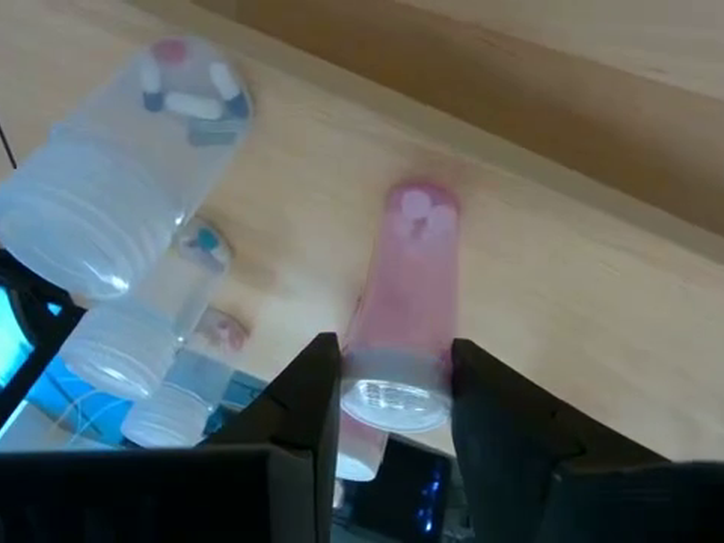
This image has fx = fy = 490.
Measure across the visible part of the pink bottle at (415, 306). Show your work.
True size ≈ 2.2 cm
Edge pixels: (359, 303), (455, 309)
Size in the image = sqrt((455 - 359)^2 + (309 - 303)^2) = 96 px
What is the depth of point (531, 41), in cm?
14.5
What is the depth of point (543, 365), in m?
0.195
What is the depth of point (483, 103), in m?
0.164
